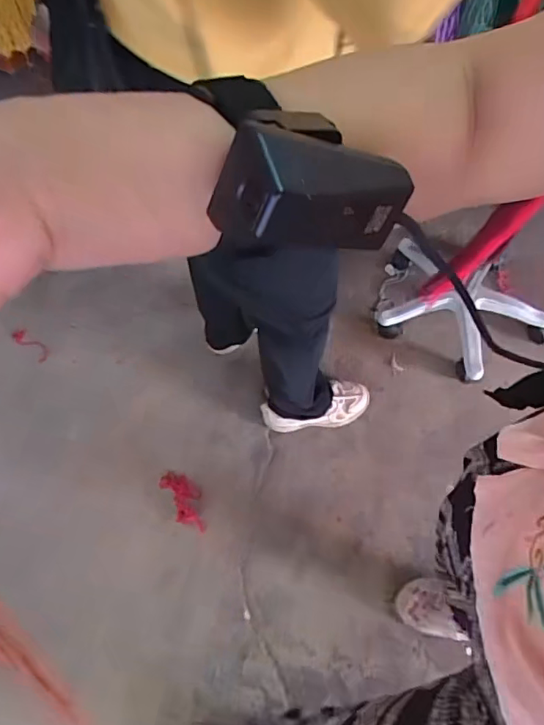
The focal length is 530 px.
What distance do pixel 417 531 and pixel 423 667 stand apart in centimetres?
22.7

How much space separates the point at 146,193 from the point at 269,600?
106.9 centimetres

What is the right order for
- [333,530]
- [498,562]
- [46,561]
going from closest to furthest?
[498,562], [46,561], [333,530]

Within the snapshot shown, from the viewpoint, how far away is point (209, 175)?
0.17 m

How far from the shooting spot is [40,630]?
0.99 meters

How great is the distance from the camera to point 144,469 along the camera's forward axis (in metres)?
1.16

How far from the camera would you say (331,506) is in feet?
3.79

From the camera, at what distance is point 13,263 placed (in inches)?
5.94

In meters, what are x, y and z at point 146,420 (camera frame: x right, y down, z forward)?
(-0.270, 0.118, 1.169)

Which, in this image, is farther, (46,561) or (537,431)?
(46,561)

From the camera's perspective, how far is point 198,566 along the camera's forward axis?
111.1cm

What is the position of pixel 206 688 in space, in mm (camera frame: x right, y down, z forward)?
(-117, 565, 1032)

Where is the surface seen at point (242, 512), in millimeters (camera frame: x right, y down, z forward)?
(-62, 300, 1151)

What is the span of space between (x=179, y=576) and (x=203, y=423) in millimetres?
298

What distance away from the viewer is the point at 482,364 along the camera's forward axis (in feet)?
4.15

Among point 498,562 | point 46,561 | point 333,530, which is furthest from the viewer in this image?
point 333,530

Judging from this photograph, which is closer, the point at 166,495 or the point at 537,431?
the point at 537,431

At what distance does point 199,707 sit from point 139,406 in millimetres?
545

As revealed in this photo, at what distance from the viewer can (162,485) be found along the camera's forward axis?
1162mm

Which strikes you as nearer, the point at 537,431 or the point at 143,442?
the point at 537,431

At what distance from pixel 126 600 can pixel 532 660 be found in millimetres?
888

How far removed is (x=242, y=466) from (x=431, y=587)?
0.43m

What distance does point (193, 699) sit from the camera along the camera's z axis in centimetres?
102.4
